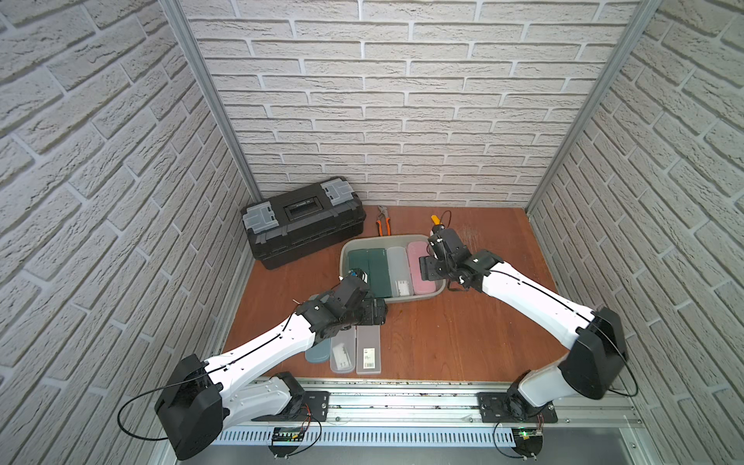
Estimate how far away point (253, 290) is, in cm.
98.6
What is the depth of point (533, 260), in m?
1.068
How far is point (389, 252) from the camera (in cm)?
106.8
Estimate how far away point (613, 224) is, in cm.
81.5
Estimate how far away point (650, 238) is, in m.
0.705
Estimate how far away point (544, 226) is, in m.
1.178
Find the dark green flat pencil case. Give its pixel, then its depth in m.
(379, 279), 0.979 m
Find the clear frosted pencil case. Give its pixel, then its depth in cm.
(399, 278), 99.5 cm
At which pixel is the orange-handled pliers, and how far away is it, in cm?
(383, 215), 119.9 cm
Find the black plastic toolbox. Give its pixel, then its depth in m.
(284, 230), 0.930 m
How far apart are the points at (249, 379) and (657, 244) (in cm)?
94.2
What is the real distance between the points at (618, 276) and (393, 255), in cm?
68.7
